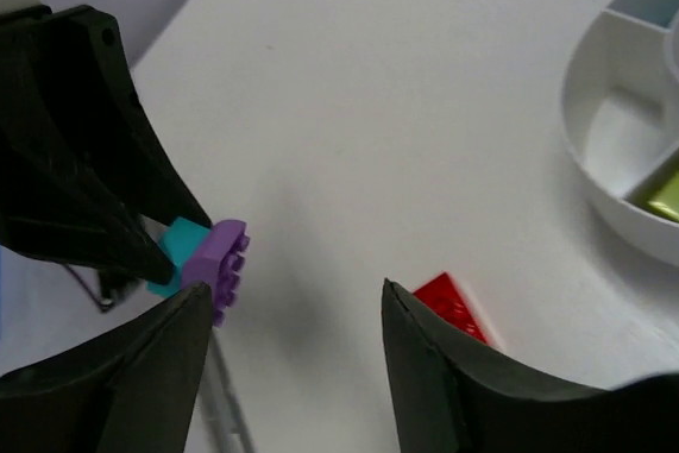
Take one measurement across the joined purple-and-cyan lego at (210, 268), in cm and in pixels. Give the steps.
Actual span ≈ 2.8 cm
Opposite edges: (186, 262), (239, 275)
Span in pixels = sqrt((239 - 186)^2 + (275 - 262)^2) = 55 px
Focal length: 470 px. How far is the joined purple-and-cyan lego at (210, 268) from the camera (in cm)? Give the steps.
Depth = focal length * actual span / span in pixels = 470 * 2.8 / 55 = 23.9 cm
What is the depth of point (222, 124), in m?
0.557
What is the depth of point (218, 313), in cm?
25.1
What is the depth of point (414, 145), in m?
0.387
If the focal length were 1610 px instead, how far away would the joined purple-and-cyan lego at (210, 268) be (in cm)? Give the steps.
Depth = focal length * actual span / span in pixels = 1610 * 2.8 / 55 = 82.0 cm
